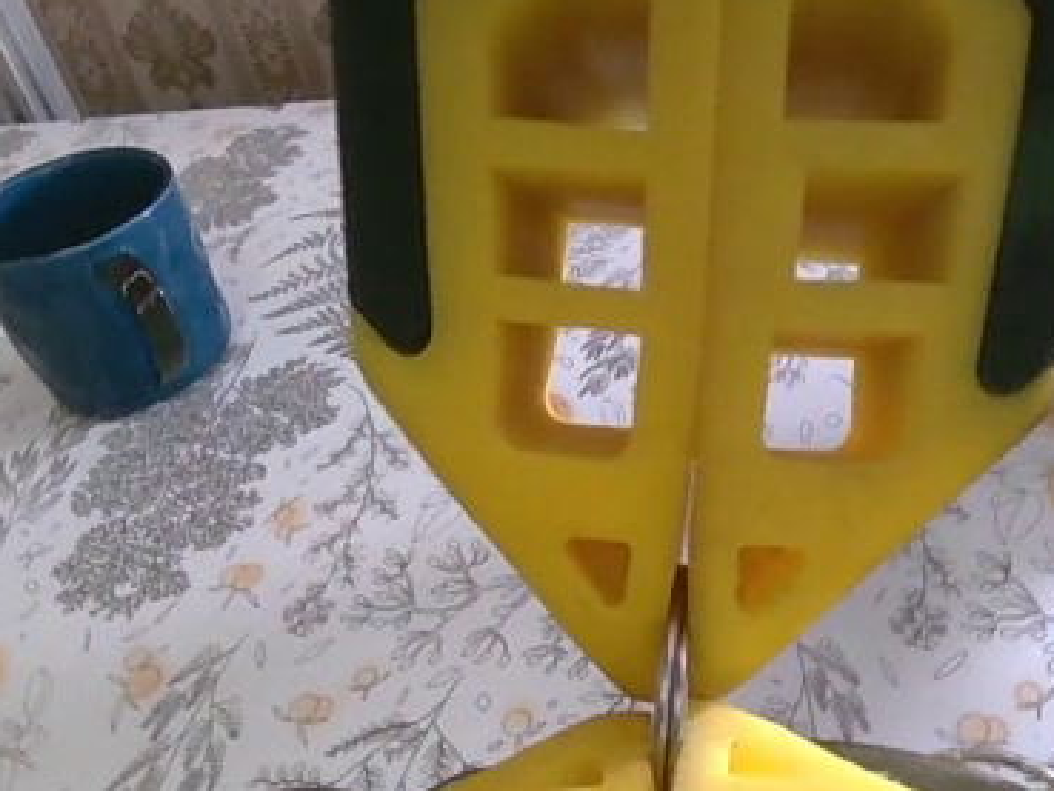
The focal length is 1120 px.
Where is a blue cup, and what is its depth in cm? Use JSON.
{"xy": [144, 318], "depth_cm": 43.2}
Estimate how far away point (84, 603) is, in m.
0.394
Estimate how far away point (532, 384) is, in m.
0.088
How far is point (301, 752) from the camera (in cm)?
33.6
